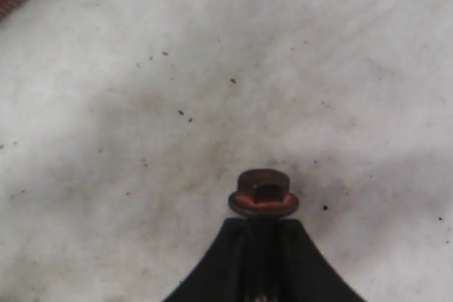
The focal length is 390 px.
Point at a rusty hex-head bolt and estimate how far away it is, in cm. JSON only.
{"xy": [263, 194], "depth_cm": 11.0}
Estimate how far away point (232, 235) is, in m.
0.10
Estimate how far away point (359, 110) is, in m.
0.13
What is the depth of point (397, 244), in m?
0.14
